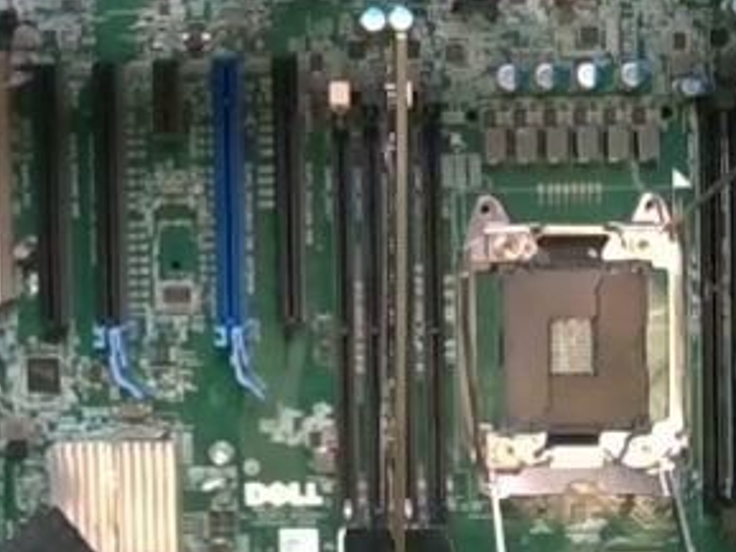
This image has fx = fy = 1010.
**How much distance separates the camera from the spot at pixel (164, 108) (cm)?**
33.6 centimeters

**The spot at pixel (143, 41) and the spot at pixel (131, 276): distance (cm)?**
8.2 centimeters

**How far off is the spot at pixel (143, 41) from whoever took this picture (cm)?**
33.9 centimeters

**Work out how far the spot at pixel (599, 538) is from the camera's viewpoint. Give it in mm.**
359 millimeters

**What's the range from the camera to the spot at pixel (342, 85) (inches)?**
12.8 inches

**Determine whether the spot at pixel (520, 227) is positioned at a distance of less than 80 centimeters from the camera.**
yes

